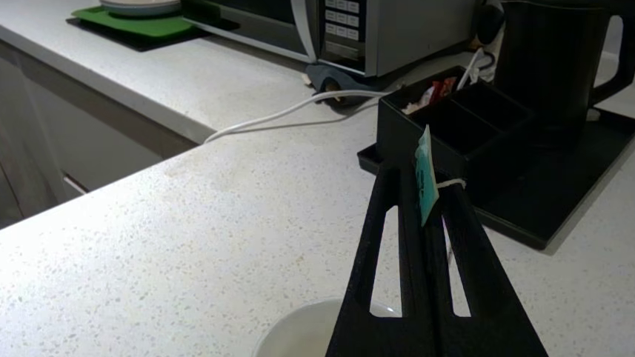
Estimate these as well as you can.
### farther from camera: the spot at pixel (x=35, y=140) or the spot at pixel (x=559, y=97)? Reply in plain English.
The more distant is the spot at pixel (x=35, y=140).

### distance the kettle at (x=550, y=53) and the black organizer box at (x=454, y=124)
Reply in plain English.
It comes to 14.8 centimeters.

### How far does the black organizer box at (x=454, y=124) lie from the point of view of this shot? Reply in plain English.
Estimated at 53.6 centimeters.

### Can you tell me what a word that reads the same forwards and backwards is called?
A palindrome

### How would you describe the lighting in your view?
Dim and slightly warm

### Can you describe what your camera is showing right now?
I see a speckled pale countertop with a microwave, a black organizer on a tray and a dark jug-like appliance, with my black gripper fingers in front.

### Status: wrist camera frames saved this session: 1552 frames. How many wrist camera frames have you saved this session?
I have saved 1552 frames this session.

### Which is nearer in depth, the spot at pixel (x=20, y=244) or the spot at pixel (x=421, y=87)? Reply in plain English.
the spot at pixel (x=20, y=244)

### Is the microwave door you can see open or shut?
Shut

